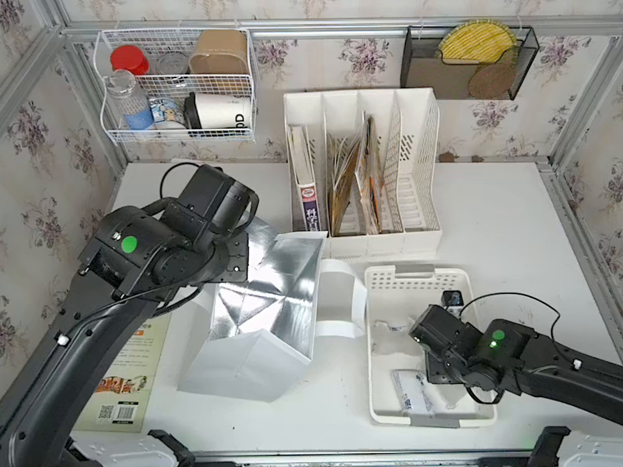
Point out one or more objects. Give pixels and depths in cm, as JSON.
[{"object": "colourful human history book", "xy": [371, 196], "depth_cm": 91.2}]
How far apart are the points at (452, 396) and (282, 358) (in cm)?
37.2
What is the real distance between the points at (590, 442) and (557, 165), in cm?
82.3
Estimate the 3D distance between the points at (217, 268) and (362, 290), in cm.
32.9
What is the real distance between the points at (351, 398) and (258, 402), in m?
0.170
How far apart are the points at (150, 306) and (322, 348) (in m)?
0.527
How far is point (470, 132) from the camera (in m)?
1.211
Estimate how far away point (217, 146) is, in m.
1.237
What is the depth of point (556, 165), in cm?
126.7
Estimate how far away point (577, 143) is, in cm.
119.4
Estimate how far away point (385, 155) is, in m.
1.127
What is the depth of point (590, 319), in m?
0.950
